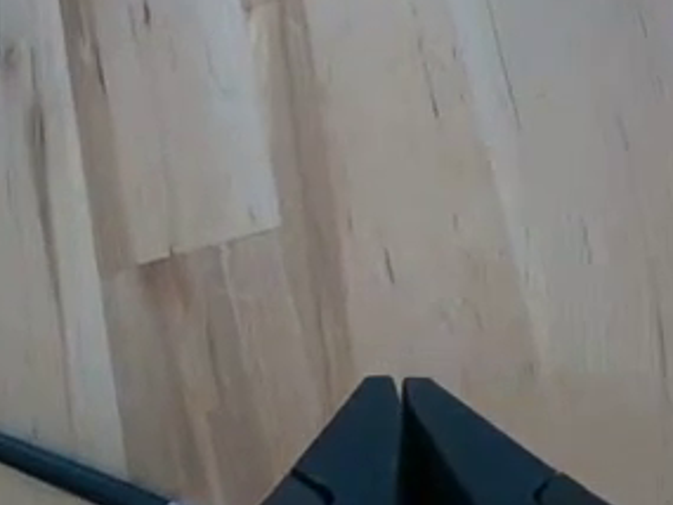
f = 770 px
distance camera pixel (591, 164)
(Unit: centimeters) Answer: roughly 14.7cm
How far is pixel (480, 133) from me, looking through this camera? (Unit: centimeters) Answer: roughly 15.3cm
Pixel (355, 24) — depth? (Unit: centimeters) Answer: roughly 16.4cm
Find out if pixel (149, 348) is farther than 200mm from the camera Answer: no
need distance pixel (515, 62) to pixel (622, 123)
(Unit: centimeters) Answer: roughly 2.4cm
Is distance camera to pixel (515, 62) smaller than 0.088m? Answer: no
